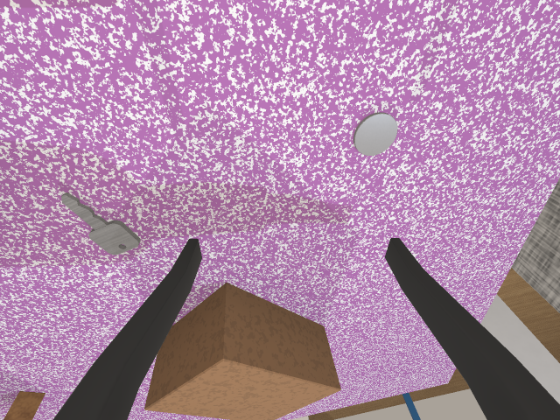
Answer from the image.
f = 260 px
measured depth of the coin seen at x=375, y=134 - 12.4cm.
the block seen at x=24, y=406 range from camera - 23.7cm.
the spot at x=460, y=20 range from camera - 10.1cm.
